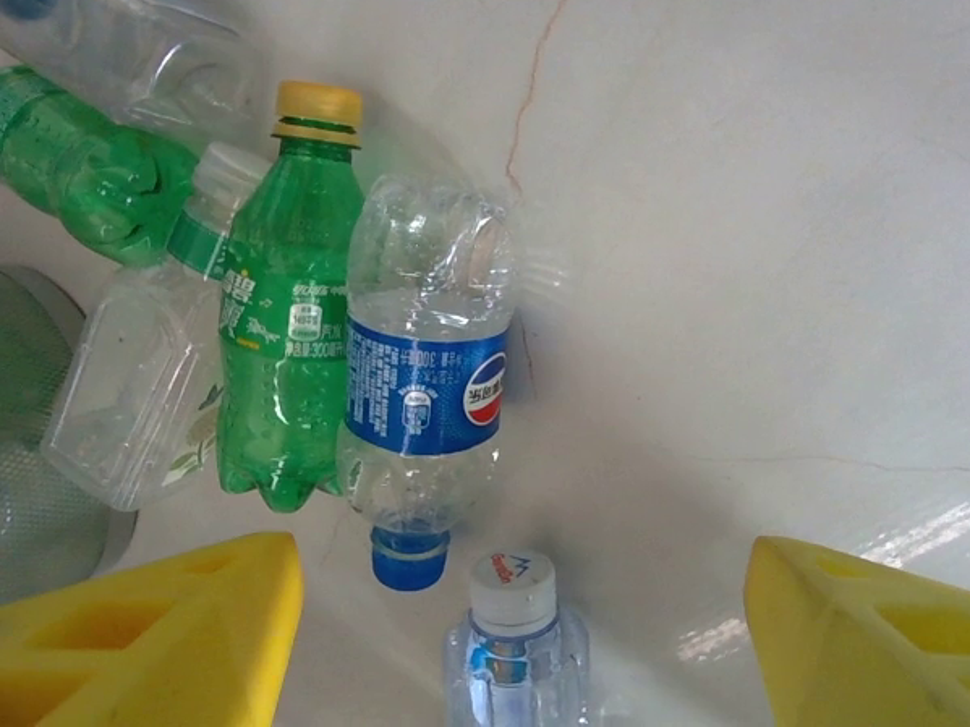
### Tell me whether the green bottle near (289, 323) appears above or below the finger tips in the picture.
In the picture, the green bottle near (289, 323) is above the finger tips.

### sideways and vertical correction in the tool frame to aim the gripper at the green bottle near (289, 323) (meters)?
Shift 0.082 meters to the left and 0.023 meters down.

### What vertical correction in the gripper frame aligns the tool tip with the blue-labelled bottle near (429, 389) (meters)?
Go 0.035 meters down.

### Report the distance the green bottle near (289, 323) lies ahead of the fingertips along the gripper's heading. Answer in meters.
0.132 meters more.

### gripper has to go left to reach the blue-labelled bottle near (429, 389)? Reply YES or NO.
YES

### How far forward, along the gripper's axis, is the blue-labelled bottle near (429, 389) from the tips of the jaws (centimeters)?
10.8 centimeters forward.

